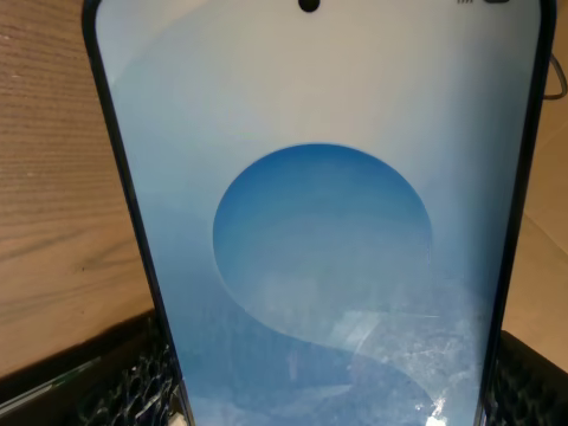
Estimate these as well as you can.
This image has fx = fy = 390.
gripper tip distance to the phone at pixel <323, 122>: 5.7 cm
